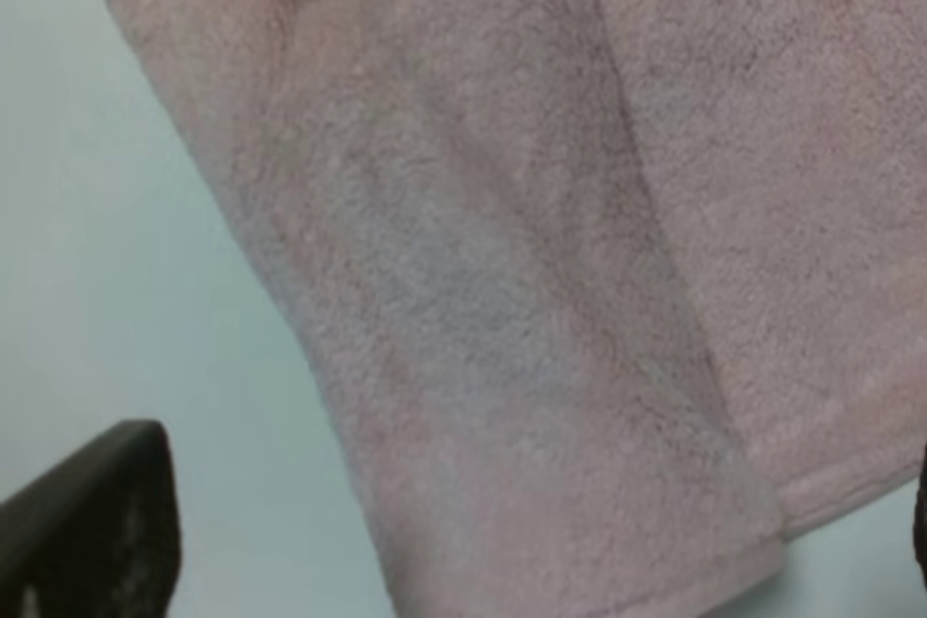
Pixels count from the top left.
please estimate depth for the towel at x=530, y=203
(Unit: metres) Approx. 0.192 m
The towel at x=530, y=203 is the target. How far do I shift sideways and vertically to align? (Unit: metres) Left: 0.000 m, then up: 0.007 m
